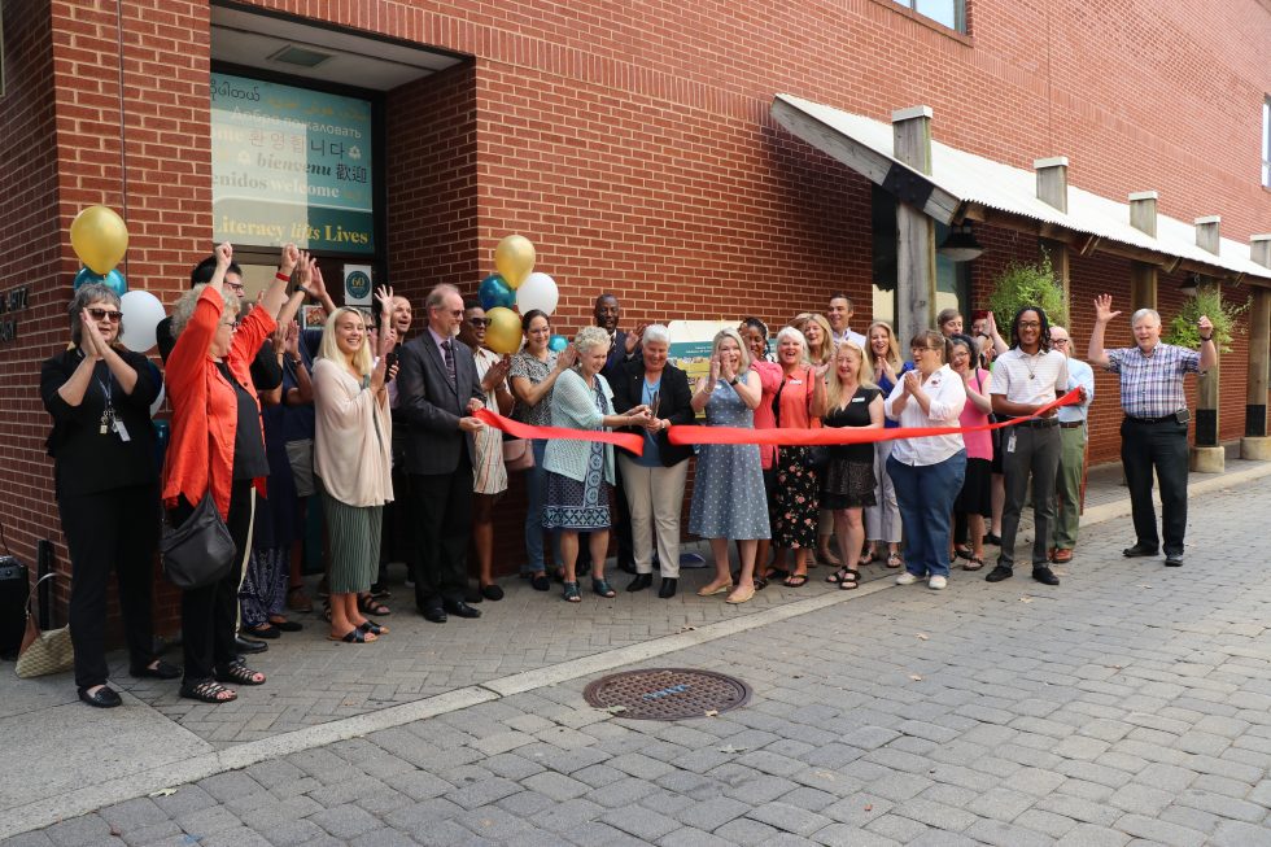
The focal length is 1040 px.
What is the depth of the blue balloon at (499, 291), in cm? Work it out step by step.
Edges: (477, 291), (516, 291)
Actual span ≈ 27.4 cm
Apparent span = 516 − 477 = 39 px
Distance = focal length × actual span ÷ apparent span = 1040 × 27.4 ÷ 39 = 730.7 cm
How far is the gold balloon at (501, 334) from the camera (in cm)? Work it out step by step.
Edges: (503, 307), (503, 355)
Actual span ≈ 32.8 cm
Apparent span = 355 − 307 = 48 px
Distance = focal length × actual span ÷ apparent span = 1040 × 32.8 ÷ 48 = 710.7 cm
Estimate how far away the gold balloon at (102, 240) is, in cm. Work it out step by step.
Edges: (99, 205), (99, 274)
Actual span ≈ 35.7 cm
Apparent span = 274 − 205 = 69 px
Distance = focal length × actual span ÷ apparent span = 1040 × 35.7 ÷ 69 = 538.1 cm
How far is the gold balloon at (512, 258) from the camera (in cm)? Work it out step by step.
Edges: (515, 233), (515, 289)
Actual span ≈ 38.9 cm
Apparent span = 289 − 233 = 56 px
Distance = focal length × actual span ÷ apparent span = 1040 × 38.9 ÷ 56 = 722.4 cm
